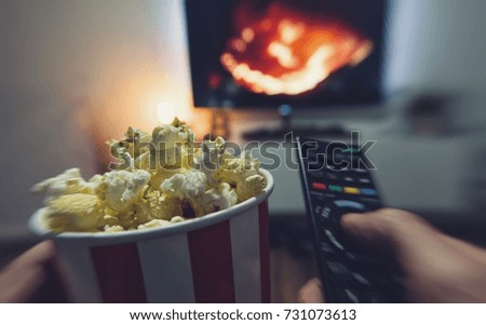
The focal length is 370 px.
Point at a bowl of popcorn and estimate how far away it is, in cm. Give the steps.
Pixel: (161, 222)
Edges: (29, 225), (267, 220)
Apparent span = √((267 − 29)² + (225 − 220)²) = 238 px
True span ≈ 13.8 cm
Distance = focal length × true span / apparent span = 370 × 13.8 / 238 = 21.5 cm
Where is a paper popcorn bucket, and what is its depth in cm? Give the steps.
Pixel: (172, 259)
Edges: (59, 268), (267, 251)
Apparent span = √((267 − 59)² + (268 − 251)²) = 209 px
True span ≈ 11.9 cm
Distance = focal length × true span / apparent span = 370 × 11.9 / 209 = 21.1 cm
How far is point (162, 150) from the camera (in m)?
0.23
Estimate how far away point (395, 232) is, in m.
0.30
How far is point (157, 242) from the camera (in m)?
0.20
